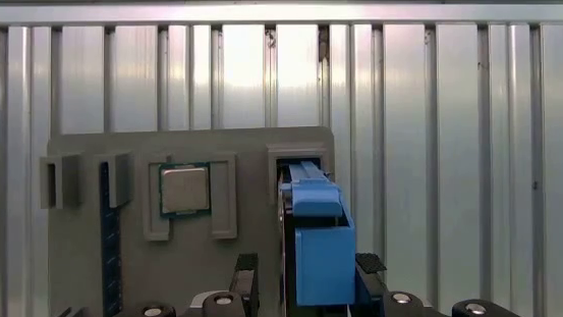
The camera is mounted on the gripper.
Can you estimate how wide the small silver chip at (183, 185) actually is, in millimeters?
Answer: 32 millimeters
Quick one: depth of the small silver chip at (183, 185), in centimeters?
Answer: 28.0 centimeters
